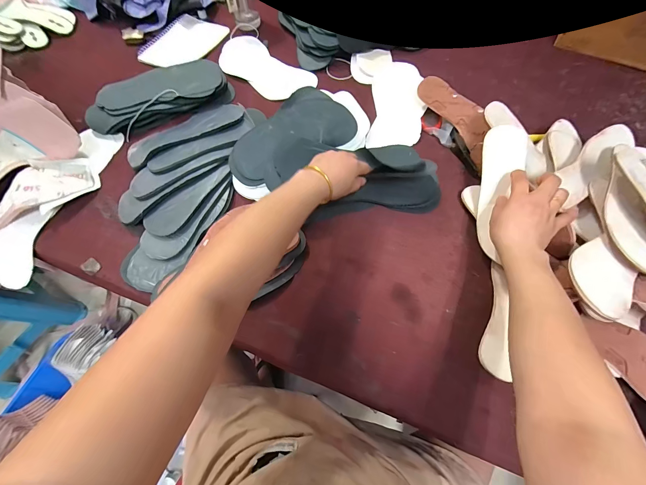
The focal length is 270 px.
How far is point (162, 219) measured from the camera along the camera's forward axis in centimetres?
46.5

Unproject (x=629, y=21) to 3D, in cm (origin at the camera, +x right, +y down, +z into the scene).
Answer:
(64.6, -46.6, 57.9)

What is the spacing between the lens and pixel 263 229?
0.276m

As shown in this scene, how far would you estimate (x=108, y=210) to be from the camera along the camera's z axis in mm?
512

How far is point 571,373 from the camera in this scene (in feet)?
0.759

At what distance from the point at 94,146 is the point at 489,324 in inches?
31.25

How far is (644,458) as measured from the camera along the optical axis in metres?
0.188

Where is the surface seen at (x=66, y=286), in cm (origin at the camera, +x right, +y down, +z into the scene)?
(-112.7, 19.6, 120.7)

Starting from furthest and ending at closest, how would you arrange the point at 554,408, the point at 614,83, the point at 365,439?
the point at 614,83 > the point at 365,439 > the point at 554,408

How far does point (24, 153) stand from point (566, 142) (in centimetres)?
98.7

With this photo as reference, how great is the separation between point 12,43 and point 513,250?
115.8 centimetres

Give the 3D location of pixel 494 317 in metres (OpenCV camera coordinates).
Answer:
(0.253, 0.111, 0.405)

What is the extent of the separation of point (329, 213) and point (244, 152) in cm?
18.5

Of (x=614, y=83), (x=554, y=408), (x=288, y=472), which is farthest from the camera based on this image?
(x=614, y=83)

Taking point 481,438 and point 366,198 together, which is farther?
point 366,198

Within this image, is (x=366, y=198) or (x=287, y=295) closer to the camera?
(x=287, y=295)

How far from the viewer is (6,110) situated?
0.453 metres

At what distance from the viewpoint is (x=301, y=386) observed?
0.992 metres

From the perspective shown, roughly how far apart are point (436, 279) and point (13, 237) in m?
0.736

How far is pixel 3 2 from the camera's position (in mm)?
697

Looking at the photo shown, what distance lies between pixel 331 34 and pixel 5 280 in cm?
80.0

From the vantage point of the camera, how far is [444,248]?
474mm

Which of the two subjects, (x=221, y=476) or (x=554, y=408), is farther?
(x=221, y=476)
